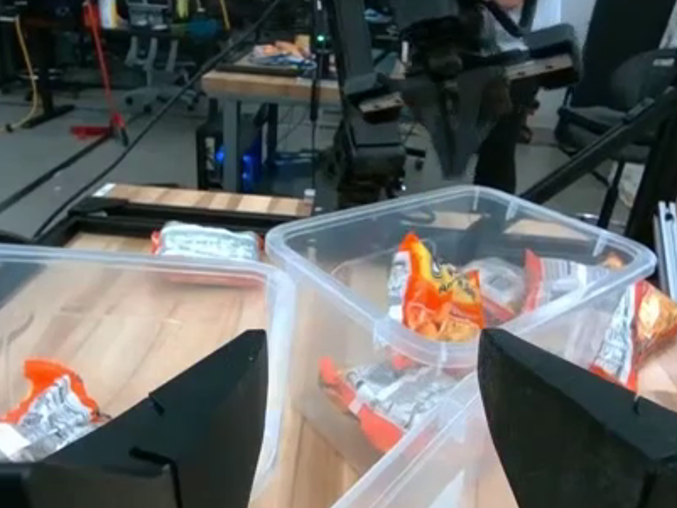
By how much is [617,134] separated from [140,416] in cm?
69.9

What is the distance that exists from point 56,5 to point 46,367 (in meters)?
4.45

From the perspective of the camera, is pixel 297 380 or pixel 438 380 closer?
pixel 438 380

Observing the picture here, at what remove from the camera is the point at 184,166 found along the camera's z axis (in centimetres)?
349.0

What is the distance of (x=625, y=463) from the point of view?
6.3cm

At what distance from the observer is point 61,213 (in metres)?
2.88

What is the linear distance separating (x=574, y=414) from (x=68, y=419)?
0.34 metres

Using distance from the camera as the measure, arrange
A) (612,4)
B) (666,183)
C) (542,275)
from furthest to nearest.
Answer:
(612,4), (666,183), (542,275)

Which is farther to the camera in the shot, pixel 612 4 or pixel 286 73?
pixel 612 4

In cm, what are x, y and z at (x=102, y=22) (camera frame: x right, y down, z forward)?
(-170.7, -166.5, 387.8)

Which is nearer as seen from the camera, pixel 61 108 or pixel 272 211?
pixel 272 211

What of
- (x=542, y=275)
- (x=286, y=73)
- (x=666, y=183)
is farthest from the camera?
(x=286, y=73)

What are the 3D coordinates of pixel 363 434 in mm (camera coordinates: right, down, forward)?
(17, 126, 381)

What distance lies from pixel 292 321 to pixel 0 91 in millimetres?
5396

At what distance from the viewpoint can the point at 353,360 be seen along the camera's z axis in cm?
35.2

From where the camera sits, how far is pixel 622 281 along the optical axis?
38.2 centimetres

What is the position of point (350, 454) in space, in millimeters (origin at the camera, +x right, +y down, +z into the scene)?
(8, 149, 402)

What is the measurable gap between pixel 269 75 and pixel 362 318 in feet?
6.38

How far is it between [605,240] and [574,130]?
2493 mm

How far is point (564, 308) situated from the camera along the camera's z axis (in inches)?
13.32

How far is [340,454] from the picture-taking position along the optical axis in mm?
415

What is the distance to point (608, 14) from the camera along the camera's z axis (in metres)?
3.33

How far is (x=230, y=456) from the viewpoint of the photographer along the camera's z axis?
77 millimetres
